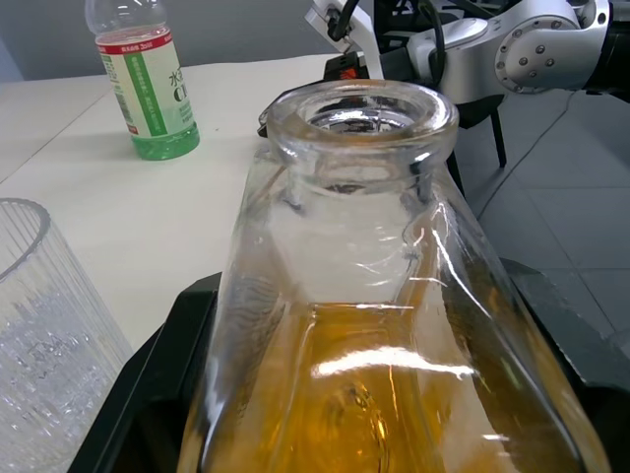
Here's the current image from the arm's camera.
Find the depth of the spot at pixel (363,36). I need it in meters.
0.288
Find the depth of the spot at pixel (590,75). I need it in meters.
0.269
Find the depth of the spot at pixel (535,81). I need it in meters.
0.278
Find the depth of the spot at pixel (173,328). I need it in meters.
0.067
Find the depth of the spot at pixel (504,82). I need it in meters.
0.283
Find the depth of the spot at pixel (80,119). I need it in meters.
0.462
